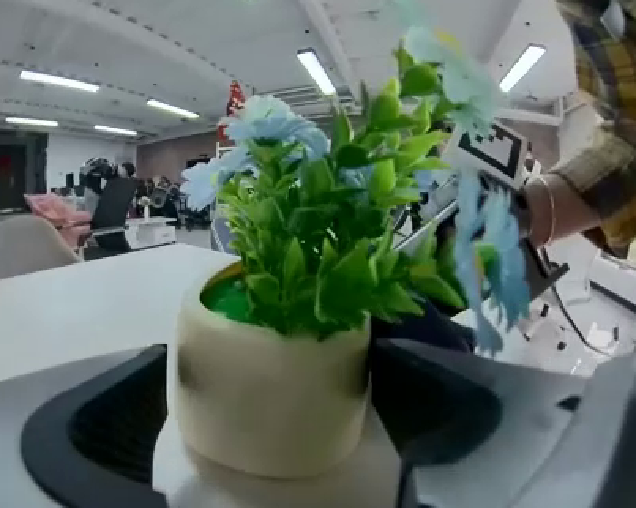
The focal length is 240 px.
(1) Who's closer to the camera, the surface at [202, 41] or the surface at [179, 22]? Answer in a sentence.
Solution: The surface at [179, 22] is closest.
(2) What's the distance between the surface at [202, 41] and the surface at [273, 52]? Roughly is fine. Tell me briefly.
Solution: About 1.0 m apart.
(3) What is the direct line distance between the surface at [130, 194] and the surface at [218, 24]? Roughly is fine. Tell me briefly.
Solution: Looks like 2.4 m.
(4) What depth does the camera see the surface at [218, 24] at? Roughly is fine. Tell me briefly.
Solution: Around 1.9 m.
(5) whether the surface at [216, 10] is farther from the viewer than the surface at [273, 52]
Answer yes or no.
Solution: no
(6) The surface at [179, 22] to the surface at [182, 40], how far? Roughly is fine. Tell me briefly.
Solution: Looks like 0.4 m.
